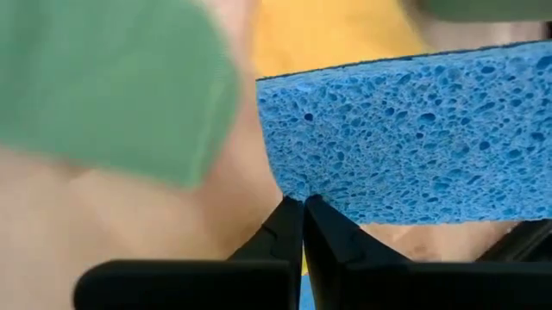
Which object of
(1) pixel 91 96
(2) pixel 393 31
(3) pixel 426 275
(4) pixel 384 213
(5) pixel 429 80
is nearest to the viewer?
(3) pixel 426 275

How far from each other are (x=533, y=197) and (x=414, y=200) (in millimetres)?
41

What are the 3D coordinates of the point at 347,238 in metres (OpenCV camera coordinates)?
(0.017, 0.020, 0.069)

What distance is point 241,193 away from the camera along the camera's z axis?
7.32 inches

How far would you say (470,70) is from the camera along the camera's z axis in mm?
79

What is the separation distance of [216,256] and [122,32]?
14.4cm

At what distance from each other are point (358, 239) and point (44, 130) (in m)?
0.15

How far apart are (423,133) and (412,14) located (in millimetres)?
156

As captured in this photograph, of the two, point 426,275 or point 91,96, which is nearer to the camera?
point 426,275

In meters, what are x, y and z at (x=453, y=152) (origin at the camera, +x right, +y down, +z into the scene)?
(0.058, -0.001, 0.092)

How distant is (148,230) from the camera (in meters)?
0.17

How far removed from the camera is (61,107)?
134mm

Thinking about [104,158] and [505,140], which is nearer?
[505,140]

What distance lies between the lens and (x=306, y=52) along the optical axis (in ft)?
0.58

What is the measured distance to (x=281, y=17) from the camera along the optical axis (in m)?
0.17

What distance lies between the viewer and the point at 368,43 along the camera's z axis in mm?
189

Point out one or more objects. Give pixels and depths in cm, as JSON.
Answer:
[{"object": "light-blue sponge", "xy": [414, 137], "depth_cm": 9.0}]

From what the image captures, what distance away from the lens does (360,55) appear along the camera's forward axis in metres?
0.19
